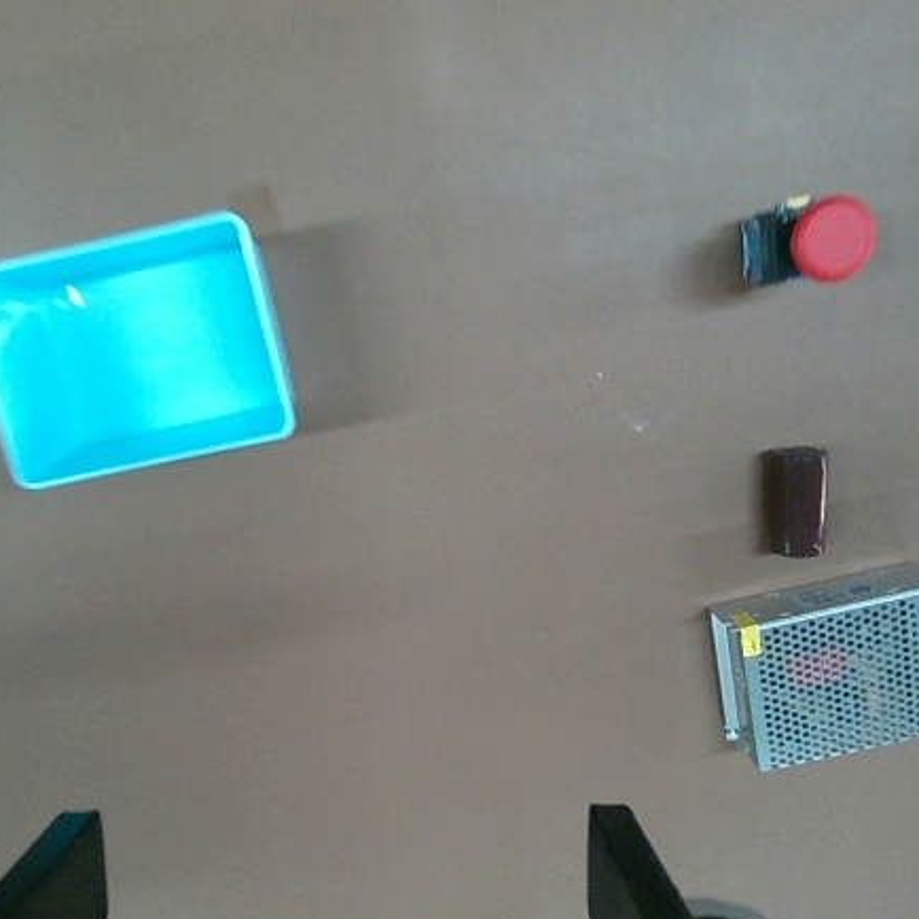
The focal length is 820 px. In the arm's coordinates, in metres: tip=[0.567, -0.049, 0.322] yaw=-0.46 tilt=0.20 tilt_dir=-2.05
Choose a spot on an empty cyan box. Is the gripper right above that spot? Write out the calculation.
Empty cyan box: pixel (119, 352)
Going straight down, the gripper lands at: (386, 464)
Error right in the picture ~ -0.151 m
Error up in the picture ~ 0.068 m
Picture right, in the arm's axes = (cos(yaw), sin(yaw)) = (cos(-0.46), sin(-0.46)) = (0.896, -0.444)
Picture up, in the arm's axes = (-sin(yaw), cos(yaw)) = (0.444, 0.896)
Move = error right * picture right + error up * picture up = -0.151 * (0.896, -0.444) + 0.068 * (0.444, 0.896) = (-0.105, 0.128) m
Target = tip + move = (0.567, -0.049) + (-0.105, 0.128) = (0.462, 0.079) m
Distance to move = sqrt((-0.105)**2 + 0.128**2) = 0.166 m
Lined up (within 0.02 m)? 0.166 >= 0.02, so no
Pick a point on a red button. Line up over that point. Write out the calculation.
Red button: pixel (829, 242)
Going straight down, the gripper lands at: (386, 464)
Error right in the picture ~ 0.213 m
Error up in the picture ~ 0.120 m
Picture right, in the arm's axes = (cos(yaw), sin(yaw)) = (cos(-0.46), sin(-0.46)) = (0.896, -0.444)
Picture up, in the arm's axes = (-sin(yaw), cos(yaw)) = (0.444, 0.896)
Move = error right * picture right + error up * picture up = 0.213 * (0.896, -0.444) + 0.120 * (0.444, 0.896) = (0.244, 0.013) m
Target = tip + move = (0.567, -0.049) + (0.244, 0.013) = (0.811, -0.036) m
Distance to move = sqrt(0.244**2 + 0.013**2) = 0.244 m
Already lined up (within 0.02 m)? 0.244 >= 0.02, so no
